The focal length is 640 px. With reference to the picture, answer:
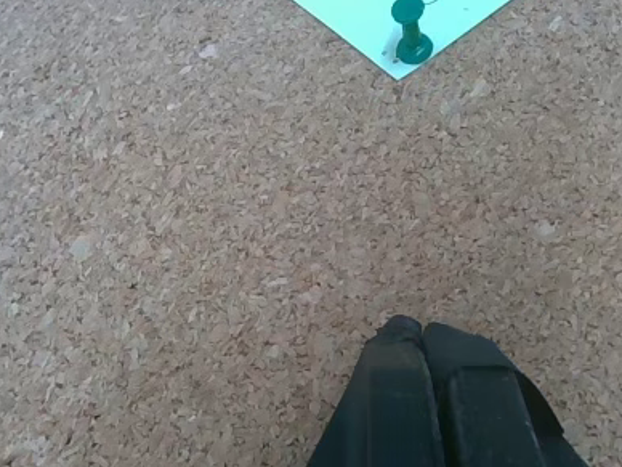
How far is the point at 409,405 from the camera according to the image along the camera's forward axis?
6.9 centimetres

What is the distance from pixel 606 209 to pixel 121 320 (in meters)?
0.091

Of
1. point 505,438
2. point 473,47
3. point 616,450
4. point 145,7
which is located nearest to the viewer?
point 505,438

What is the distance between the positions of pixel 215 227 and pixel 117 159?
2.9 cm

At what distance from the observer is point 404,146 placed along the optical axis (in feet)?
0.418

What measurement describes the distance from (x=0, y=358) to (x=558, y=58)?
0.125 m

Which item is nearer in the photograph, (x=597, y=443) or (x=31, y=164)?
(x=597, y=443)

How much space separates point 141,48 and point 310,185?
5.8 centimetres

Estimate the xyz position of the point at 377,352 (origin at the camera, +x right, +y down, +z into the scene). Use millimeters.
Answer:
(10, 17, 90)

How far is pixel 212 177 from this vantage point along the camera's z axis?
0.430 feet

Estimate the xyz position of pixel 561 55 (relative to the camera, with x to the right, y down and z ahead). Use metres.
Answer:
(0.054, -0.038, 0.134)

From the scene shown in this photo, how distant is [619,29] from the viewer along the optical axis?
0.445 ft

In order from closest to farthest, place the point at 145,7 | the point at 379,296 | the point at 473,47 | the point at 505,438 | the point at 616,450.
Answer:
the point at 505,438 < the point at 616,450 < the point at 379,296 < the point at 473,47 < the point at 145,7

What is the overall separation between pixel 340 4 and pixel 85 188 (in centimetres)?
7.1

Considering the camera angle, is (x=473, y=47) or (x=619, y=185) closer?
(x=619, y=185)

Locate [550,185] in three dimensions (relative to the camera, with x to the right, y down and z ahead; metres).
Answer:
(0.045, -0.009, 0.118)

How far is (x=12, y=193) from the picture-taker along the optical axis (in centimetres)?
13.7

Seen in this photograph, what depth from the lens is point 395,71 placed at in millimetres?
138

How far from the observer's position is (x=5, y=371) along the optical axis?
11.5 cm

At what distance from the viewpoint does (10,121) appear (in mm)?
149

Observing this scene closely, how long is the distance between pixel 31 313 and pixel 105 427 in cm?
2.8

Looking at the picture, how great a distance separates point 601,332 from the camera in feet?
0.331

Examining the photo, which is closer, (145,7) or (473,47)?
(473,47)
